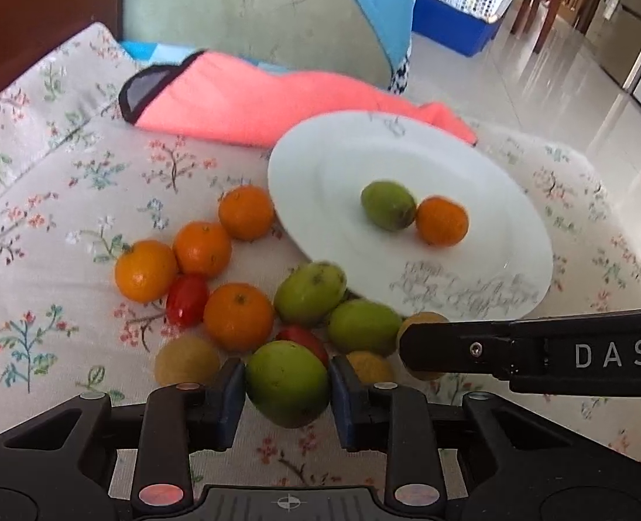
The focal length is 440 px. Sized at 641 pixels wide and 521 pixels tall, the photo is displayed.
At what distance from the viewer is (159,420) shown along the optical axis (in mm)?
84

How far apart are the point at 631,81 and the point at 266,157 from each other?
3.209m

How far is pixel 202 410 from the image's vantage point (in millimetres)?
100

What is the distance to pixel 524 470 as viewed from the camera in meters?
0.064

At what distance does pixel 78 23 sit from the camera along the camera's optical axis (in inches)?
12.86

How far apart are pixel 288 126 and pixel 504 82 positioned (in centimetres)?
160.9

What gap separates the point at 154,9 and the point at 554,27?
4.019 m

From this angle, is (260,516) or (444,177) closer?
(260,516)

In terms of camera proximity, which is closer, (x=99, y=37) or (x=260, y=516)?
(x=260, y=516)

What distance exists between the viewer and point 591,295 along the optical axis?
293mm

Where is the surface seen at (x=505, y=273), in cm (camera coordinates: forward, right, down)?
(26.6, 12.0, 0.9)

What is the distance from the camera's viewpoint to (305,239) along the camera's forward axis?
237 mm

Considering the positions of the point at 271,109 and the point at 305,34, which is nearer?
the point at 271,109

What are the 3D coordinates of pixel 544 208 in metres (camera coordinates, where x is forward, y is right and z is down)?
(0.356, 0.203, -0.047)

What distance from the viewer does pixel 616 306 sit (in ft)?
0.962

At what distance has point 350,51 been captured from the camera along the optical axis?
42.7cm
